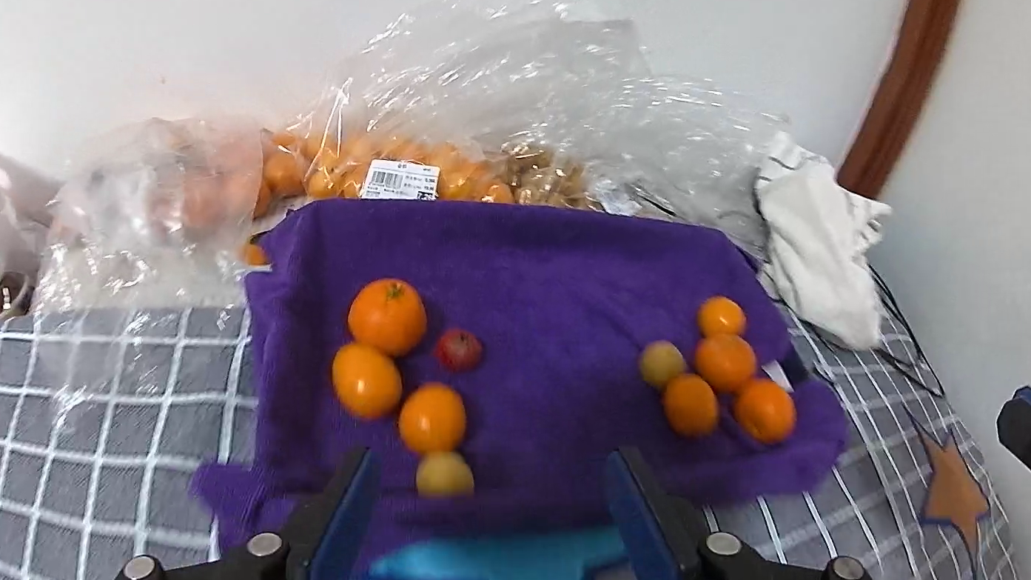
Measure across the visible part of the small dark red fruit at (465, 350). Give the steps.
Real size ≈ 2.5 cm
Edge pixels: (435, 350), (482, 350)
Size in the image = 482 - 435 = 47 px
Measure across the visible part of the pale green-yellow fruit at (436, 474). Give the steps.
Real size ≈ 2.5 cm
Edge pixels: (416, 474), (472, 474)
Size in the image = 472 - 416 = 56 px
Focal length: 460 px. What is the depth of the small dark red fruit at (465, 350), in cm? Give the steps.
Depth = focal length · real size / size in the image = 460 · 2.5 / 47 = 24.5 cm
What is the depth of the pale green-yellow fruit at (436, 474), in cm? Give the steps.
Depth = focal length · real size / size in the image = 460 · 2.5 / 56 = 20.5 cm
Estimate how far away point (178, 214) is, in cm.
24.3
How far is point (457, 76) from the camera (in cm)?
33.7
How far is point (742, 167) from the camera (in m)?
0.404
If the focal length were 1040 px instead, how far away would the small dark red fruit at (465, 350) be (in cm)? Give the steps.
Depth = focal length · real size / size in the image = 1040 · 2.5 / 47 = 55.3 cm
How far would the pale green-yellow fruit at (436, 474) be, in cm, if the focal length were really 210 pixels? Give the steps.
Depth = focal length · real size / size in the image = 210 · 2.5 / 56 = 9.4 cm
